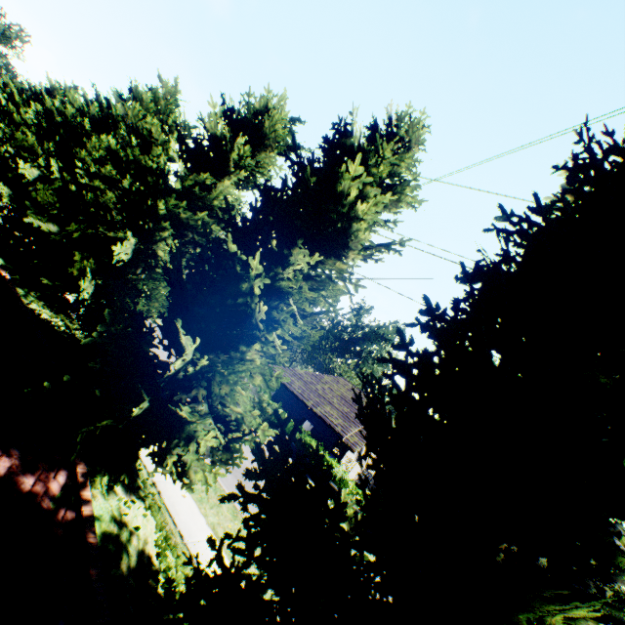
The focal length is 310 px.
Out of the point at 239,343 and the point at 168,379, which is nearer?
the point at 168,379

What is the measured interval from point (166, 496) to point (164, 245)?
7.09 metres

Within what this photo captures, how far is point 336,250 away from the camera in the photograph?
7.49m

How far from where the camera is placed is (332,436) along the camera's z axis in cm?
2505

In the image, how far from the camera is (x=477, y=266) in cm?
545

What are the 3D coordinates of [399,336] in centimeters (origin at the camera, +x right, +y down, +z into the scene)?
(141, 39, 504)

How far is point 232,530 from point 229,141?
1191cm

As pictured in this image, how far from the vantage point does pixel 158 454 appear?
562 cm

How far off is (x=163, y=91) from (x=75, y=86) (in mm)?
22303

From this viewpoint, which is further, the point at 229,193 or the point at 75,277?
the point at 229,193

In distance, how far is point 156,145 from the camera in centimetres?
1411

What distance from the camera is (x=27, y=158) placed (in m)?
15.3

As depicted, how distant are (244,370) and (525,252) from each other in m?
4.93

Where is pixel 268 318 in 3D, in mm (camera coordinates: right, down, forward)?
(-945, 135, 6645)

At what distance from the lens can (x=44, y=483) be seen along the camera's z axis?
4371 millimetres

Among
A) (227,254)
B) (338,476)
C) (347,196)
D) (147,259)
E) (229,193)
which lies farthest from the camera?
(338,476)

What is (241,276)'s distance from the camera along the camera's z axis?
573cm

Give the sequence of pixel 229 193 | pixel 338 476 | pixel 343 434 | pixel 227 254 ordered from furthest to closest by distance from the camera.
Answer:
pixel 343 434 > pixel 338 476 > pixel 229 193 > pixel 227 254

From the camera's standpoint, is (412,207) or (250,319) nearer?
(250,319)

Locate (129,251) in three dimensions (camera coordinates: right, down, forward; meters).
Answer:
(-5.30, -1.77, 9.04)

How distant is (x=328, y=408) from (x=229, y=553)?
66.1 feet

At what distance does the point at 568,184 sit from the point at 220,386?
5793mm

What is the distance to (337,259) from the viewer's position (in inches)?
300
